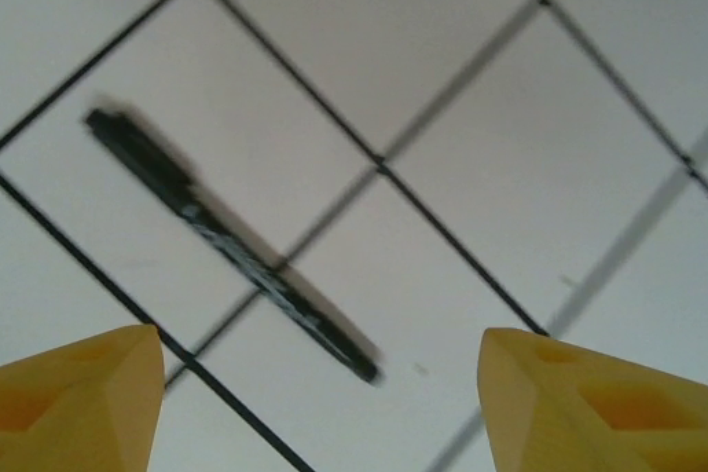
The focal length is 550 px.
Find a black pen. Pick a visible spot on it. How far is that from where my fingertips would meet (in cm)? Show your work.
Where the fingertips would meet: pixel (318, 354), depth: about 9.4 cm
Black pen: pixel (146, 160), depth: about 19.2 cm
Ahead = object depth - fingertip depth = 19.2 - 9.4 = 9.8 cm
Right of the fingertips: about -5.9 cm
Down from the fingertips: about -3.3 cm
Straight-line distance = sqrt(ahead^2 + right^2 + down^2) = sqrt(9.8^2 + (-5.9)^2 + (-3.3)^2) = 11.9 cm
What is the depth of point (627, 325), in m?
0.226
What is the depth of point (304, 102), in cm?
20.5
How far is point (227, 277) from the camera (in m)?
0.197
